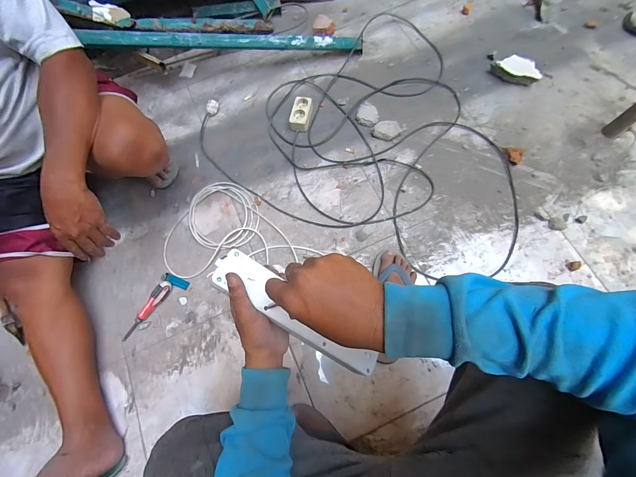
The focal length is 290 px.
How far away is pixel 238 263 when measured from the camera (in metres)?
0.384

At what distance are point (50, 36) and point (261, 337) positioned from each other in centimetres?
64.8

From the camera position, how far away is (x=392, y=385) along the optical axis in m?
0.695

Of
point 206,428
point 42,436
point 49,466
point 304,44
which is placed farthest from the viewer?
point 304,44

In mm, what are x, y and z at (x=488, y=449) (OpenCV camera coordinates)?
(189, 233, 318)

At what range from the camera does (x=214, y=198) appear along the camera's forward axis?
866 mm

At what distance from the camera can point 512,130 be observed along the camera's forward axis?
2.965ft

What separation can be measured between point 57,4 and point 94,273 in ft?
2.497

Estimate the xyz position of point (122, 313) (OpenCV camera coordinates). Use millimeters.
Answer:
(-524, 200, 770)

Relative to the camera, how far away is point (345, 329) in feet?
0.809

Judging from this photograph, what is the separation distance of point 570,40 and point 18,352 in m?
1.937

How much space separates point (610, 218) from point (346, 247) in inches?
28.76

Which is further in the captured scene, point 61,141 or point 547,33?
point 547,33

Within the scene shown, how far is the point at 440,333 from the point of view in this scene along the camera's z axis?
22.3cm

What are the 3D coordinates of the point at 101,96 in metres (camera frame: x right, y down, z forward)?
(-0.440, -0.290, 0.586)

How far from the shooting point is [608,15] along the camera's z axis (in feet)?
3.392

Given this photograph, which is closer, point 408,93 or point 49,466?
point 49,466

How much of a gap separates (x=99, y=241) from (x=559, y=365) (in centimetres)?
71.9

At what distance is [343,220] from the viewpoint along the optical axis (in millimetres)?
831

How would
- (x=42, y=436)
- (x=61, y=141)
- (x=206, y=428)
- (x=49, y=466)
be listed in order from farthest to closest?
(x=42, y=436), (x=49, y=466), (x=61, y=141), (x=206, y=428)

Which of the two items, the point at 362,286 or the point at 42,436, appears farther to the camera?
the point at 42,436

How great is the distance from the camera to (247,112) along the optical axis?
967 millimetres

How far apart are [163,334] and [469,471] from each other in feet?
2.352
